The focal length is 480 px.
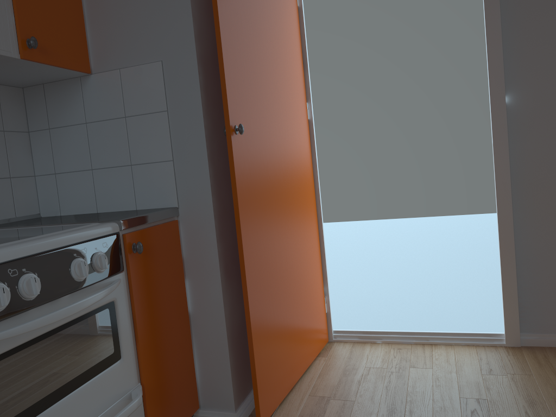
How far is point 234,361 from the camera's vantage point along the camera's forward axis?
1.87m

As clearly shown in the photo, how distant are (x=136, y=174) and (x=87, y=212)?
0.29 m

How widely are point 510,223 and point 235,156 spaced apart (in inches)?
55.1

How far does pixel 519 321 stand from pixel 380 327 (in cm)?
365

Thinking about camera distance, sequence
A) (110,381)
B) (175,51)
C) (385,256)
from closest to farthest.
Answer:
(110,381) → (175,51) → (385,256)

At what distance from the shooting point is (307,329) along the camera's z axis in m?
2.31

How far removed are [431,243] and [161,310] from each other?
9.91m

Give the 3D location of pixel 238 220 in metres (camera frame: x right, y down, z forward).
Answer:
(-0.09, 0.06, 1.75)

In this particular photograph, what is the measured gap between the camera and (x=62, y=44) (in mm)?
1747

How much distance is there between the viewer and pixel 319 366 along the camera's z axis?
232 centimetres

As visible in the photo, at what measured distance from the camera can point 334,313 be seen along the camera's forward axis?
654 centimetres

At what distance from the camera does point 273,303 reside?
77.6 inches

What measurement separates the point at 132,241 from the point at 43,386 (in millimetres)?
507

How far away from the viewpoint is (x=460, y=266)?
8.36m

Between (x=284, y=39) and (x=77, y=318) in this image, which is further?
(x=284, y=39)

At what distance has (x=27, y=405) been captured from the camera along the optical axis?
3.68 feet

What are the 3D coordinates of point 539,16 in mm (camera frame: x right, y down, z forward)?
(1246, -844, 2170)

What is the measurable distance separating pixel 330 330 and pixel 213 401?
93cm

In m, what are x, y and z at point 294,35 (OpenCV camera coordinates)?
(0.15, -0.84, 2.39)

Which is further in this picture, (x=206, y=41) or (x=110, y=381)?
(x=206, y=41)

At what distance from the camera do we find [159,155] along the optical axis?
1.83 m

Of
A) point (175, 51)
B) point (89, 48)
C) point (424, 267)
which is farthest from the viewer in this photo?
point (424, 267)

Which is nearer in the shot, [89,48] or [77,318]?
[77,318]
